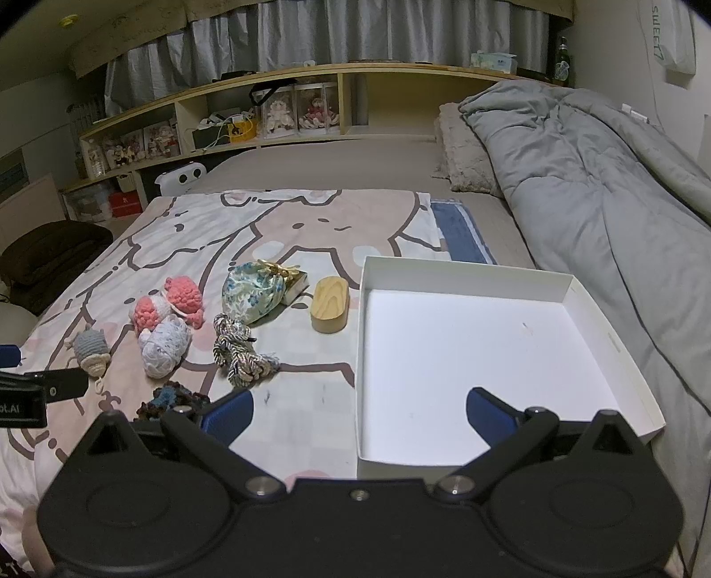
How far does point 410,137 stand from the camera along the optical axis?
1101 millimetres

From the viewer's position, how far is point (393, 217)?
0.61m

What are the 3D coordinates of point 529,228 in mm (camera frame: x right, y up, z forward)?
(312, 151, 555)

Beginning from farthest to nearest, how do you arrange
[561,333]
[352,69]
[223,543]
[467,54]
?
[467,54] → [352,69] → [561,333] → [223,543]

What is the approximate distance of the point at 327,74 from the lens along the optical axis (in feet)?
3.15

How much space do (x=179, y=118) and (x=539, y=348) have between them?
4.798 ft

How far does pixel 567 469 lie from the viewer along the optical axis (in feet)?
0.17

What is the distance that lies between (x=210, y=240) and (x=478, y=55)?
1205 mm

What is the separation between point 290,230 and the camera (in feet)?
1.93

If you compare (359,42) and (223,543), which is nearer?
(223,543)

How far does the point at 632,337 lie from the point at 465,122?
0.77 metres

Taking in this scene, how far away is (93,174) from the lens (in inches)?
47.71

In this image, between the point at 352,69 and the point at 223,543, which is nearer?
the point at 223,543

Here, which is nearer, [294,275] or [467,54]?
[294,275]

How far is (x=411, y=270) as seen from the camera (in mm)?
419

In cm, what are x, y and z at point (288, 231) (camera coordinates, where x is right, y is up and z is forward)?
(-13.8, 14.2, 58.9)

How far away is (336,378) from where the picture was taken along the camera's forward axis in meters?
0.34

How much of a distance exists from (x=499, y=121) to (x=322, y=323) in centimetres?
69.5

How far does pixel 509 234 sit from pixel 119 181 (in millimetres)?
1700

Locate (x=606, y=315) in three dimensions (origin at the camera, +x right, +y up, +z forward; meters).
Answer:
(0.327, -0.009, 0.357)

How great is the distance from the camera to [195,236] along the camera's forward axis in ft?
1.94

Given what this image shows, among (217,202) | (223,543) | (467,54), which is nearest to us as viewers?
(223,543)

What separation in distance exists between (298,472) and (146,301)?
294 millimetres
